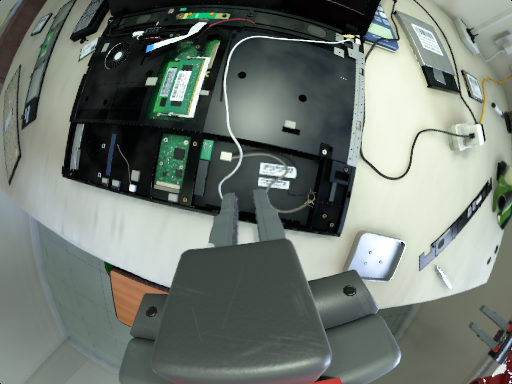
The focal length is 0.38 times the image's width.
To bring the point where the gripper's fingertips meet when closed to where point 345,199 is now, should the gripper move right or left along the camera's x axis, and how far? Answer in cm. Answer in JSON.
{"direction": "right", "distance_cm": 10.3}

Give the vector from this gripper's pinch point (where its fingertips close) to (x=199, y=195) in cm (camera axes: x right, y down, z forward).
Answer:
(-4.8, -0.3, 2.1)

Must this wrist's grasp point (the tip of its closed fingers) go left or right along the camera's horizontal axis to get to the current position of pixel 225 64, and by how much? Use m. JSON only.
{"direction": "left", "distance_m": 0.022}

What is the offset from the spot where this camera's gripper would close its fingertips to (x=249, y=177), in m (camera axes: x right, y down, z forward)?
(0.003, -0.022, 0.028)

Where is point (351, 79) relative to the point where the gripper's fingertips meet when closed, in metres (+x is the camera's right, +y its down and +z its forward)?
(0.117, -0.134, 0.004)

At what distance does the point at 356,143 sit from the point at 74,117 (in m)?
0.355

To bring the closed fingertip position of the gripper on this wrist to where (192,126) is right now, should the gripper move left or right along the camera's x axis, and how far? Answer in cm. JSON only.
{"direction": "left", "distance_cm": 5.3}

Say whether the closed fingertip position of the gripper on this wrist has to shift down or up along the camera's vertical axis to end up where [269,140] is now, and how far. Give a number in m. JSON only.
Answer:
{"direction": "up", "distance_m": 0.055}

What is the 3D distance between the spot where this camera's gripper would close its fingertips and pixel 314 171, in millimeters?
83

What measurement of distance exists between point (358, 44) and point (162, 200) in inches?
11.64

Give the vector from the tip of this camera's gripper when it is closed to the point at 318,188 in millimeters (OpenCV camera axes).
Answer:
(72, -10, 19)

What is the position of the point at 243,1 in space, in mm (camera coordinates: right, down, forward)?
(-15, -232, 152)

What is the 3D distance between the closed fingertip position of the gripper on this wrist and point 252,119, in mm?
76

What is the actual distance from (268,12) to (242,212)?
0.239 metres

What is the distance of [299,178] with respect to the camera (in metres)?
0.198

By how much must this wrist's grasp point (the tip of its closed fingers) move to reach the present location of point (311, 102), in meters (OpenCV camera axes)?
(0.065, -0.097, 0.006)

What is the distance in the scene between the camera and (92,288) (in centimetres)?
98.7

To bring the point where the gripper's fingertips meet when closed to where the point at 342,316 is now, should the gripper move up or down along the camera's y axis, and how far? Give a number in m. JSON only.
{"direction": "down", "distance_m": 0.030}

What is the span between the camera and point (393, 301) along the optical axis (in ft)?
0.751

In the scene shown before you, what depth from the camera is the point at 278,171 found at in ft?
0.646
